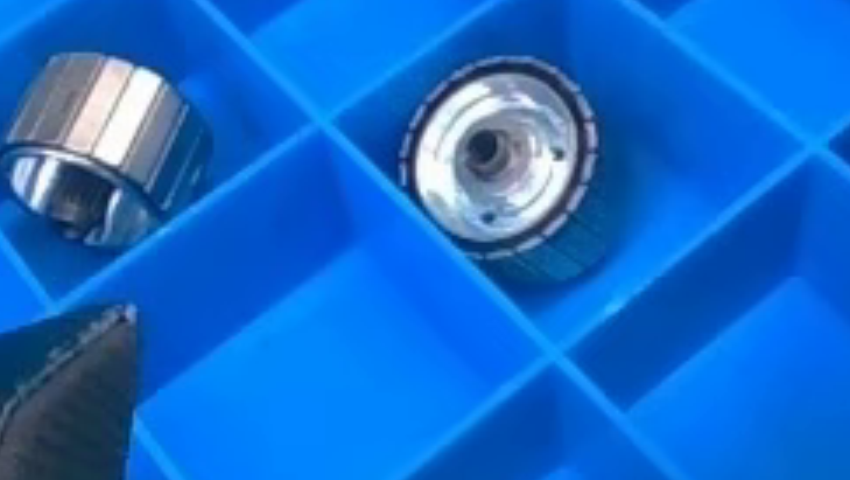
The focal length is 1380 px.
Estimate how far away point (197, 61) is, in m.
0.26
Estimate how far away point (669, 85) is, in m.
0.23
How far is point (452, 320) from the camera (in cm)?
22.1
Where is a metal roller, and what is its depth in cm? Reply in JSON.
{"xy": [106, 152], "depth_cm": 23.0}
